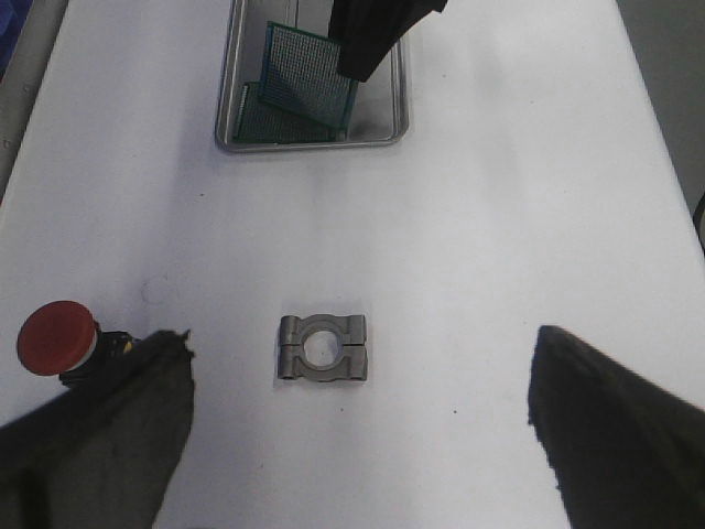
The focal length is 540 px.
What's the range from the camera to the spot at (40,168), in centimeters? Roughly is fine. 41 centimeters
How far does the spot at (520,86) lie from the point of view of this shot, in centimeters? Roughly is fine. 42 centimeters
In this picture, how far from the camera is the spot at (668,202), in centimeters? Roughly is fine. 36 centimeters
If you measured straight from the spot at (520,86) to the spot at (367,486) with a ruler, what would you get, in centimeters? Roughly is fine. 31 centimeters
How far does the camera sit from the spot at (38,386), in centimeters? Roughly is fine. 34 centimeters
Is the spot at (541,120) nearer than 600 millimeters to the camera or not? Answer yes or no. yes
